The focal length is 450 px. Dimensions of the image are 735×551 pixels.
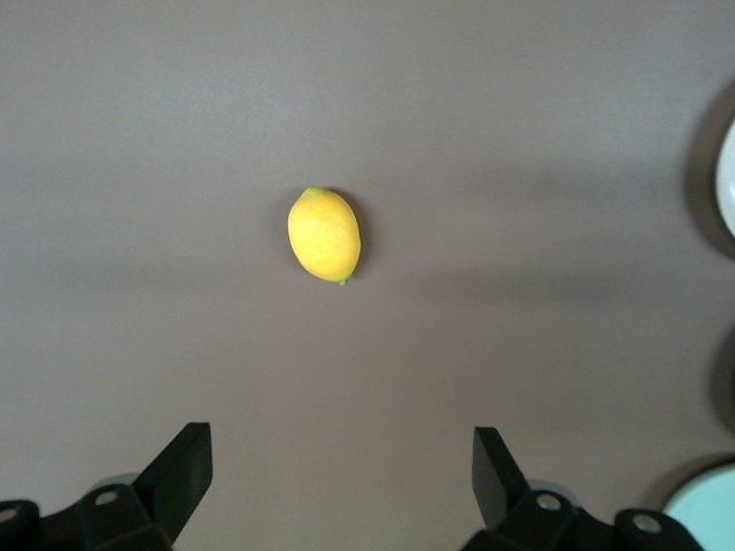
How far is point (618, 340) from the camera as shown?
1.479 ft

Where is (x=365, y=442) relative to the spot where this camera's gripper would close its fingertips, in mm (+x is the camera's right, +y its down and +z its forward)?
(4, 122, 342)

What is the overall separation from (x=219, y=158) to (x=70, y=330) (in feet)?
0.863

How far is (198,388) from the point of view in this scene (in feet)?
1.643

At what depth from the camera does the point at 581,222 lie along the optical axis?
419 mm

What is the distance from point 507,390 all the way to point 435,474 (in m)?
0.133

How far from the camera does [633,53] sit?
37.5cm

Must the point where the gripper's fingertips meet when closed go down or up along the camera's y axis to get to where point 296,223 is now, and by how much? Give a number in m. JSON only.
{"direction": "up", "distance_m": 0.113}

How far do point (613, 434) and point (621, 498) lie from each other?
0.089m

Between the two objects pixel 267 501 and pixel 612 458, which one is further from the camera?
pixel 267 501

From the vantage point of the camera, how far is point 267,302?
46.5cm

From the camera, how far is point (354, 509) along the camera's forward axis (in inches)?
21.06

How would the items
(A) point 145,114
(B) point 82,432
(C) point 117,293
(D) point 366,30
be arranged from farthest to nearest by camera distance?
(B) point 82,432
(C) point 117,293
(A) point 145,114
(D) point 366,30

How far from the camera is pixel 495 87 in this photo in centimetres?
39.0

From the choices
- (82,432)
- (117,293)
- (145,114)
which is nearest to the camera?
(145,114)

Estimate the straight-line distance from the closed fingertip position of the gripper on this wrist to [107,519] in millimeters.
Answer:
81

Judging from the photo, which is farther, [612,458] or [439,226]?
[612,458]

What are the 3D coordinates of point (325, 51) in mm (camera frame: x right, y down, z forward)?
(-40, -203, 391)

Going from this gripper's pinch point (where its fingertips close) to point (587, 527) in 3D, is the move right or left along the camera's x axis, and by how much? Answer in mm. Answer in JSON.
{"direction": "right", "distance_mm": 61}

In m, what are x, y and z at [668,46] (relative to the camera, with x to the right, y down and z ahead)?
(0.251, -0.197, 0.372)

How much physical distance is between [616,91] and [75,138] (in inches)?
19.80

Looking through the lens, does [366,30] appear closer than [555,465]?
Yes

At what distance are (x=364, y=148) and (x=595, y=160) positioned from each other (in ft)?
0.692

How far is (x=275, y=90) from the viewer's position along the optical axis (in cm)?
40.4

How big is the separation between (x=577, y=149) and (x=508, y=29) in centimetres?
12.1

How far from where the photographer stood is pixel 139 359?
19.49 inches

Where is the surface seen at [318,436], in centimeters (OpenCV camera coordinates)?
(-6.0, 17.9, 50.8)
